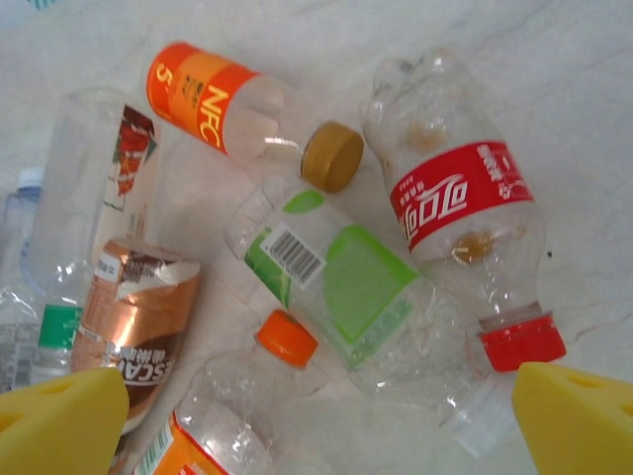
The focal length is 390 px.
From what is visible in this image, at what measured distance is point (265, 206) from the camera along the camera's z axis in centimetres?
20.2

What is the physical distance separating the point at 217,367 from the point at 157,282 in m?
0.06

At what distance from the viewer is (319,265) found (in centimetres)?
17.9

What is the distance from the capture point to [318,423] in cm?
21.5

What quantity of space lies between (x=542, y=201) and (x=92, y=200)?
0.27 m

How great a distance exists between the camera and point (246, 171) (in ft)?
0.93

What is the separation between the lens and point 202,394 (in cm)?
19.4

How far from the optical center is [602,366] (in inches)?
6.99

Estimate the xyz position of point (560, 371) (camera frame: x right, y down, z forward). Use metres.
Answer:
(0.053, 0.028, 0.083)

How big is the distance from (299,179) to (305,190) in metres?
0.01

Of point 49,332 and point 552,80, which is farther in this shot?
point 49,332

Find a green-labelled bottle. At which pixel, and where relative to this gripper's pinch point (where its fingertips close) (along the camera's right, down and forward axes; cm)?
(346, 282), offset (1.4, -1.6, 8.0)

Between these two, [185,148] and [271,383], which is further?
[185,148]

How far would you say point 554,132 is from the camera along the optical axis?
0.21 meters

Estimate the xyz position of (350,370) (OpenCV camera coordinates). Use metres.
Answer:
(0.017, 0.057, 0.169)

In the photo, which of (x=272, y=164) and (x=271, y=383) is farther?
(x=272, y=164)

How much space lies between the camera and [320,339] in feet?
0.59

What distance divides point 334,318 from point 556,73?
0.633 ft
